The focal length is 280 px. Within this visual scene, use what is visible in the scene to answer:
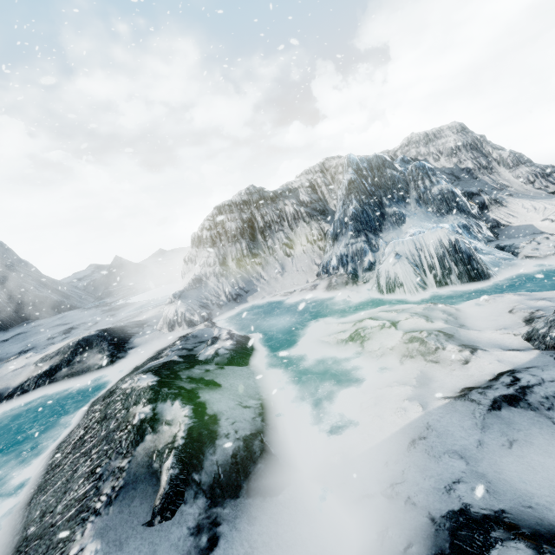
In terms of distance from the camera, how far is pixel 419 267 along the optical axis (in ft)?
27.0

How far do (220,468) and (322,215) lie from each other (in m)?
13.8

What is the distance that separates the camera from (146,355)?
894 cm

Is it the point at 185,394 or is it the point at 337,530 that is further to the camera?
the point at 185,394

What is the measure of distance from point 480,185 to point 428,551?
52.6ft

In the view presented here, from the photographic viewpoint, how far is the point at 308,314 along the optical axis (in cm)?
904

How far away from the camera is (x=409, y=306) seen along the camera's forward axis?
721cm

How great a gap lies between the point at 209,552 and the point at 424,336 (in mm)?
4447

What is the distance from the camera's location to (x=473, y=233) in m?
10.1

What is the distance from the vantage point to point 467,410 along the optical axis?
11.4 ft

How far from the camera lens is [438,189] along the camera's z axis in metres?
12.2

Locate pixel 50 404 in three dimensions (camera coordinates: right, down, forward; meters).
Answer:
(-6.30, 3.53, 7.71)

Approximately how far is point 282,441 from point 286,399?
1.02 m

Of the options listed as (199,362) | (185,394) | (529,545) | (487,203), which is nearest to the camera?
(529,545)

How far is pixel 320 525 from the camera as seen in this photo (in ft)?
9.57

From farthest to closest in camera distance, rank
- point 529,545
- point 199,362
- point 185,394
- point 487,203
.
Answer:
point 487,203
point 199,362
point 185,394
point 529,545

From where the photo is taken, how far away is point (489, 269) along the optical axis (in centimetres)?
755

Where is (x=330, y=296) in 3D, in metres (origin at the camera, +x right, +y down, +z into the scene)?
(1.89, 0.66, 9.82)

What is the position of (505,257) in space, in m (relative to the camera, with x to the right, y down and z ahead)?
(6.87, -0.59, 8.38)

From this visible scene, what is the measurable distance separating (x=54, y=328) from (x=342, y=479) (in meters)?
20.8

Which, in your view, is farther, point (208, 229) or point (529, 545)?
point (208, 229)

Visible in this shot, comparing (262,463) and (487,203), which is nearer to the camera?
(262,463)

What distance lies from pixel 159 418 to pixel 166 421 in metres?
0.14
